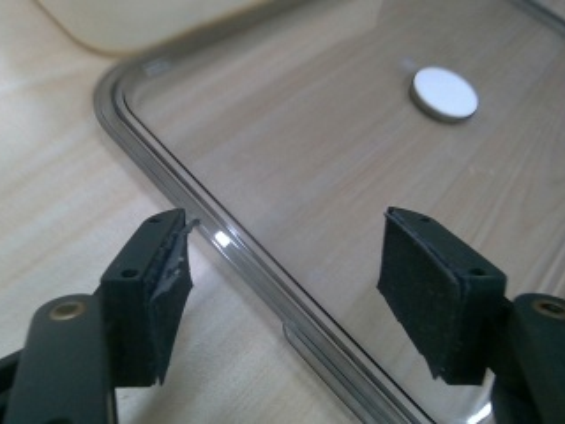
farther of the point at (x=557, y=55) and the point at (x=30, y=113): the point at (x=557, y=55)
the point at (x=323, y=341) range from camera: 13.4 centimeters
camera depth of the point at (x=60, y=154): 14.1 centimeters
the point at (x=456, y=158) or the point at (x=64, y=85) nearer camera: the point at (x=64, y=85)
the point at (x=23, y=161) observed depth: 13.6 centimeters
